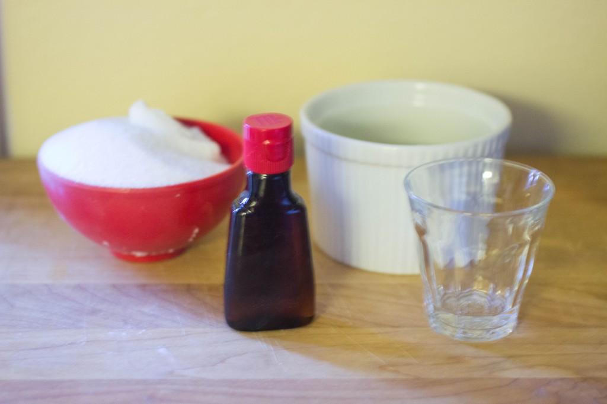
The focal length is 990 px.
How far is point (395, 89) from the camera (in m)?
0.556
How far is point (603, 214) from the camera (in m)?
0.552
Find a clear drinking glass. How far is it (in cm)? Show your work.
Location: (476, 242)
Endpoints: (470, 340), (481, 158)
Span in the image = √((481 - 470)² + (340 - 158)²) = 182 px
True span ≈ 8.4 cm
Distance from the camera = focal length × true span / span in the image = 990 × 8.4 / 182 = 45.7 cm
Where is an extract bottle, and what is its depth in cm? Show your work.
Location: (268, 235)
Endpoints: (268, 114), (268, 328)
Span in the image = 328 - 114 = 214 px
True span ≈ 9.5 cm
Distance from the camera = focal length × true span / span in the image = 990 × 9.5 / 214 = 43.9 cm
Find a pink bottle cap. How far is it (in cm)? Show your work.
Location: (268, 143)
Endpoints: (267, 114), (269, 173)
Span in the image = √((269 - 267)² + (173 - 114)²) = 59 px
True span ≈ 2.6 cm
Distance from the camera = focal length × true span / span in the image = 990 × 2.6 / 59 = 43.6 cm
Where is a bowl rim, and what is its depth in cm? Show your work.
Location: (394, 146)
Endpoints: (301, 121), (510, 111)
Span in the image = √((510 - 301)² + (121 - 111)²) = 209 px
True span ≈ 10.8 cm
Distance from the camera = focal length × true span / span in the image = 990 × 10.8 / 209 = 51.2 cm
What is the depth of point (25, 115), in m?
0.612
